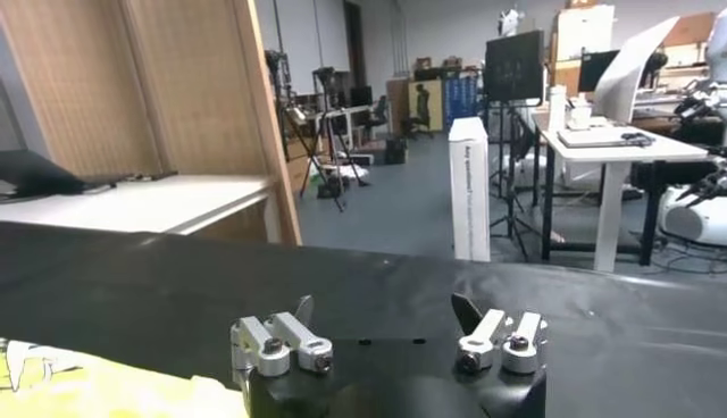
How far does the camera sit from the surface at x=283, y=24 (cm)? 598.8 cm
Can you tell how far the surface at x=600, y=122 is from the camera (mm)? 1898 mm
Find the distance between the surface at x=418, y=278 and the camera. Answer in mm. 543 mm
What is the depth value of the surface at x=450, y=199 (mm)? 3506 mm
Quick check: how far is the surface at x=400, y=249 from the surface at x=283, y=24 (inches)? 196.5 in
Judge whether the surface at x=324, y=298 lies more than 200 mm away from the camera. Yes
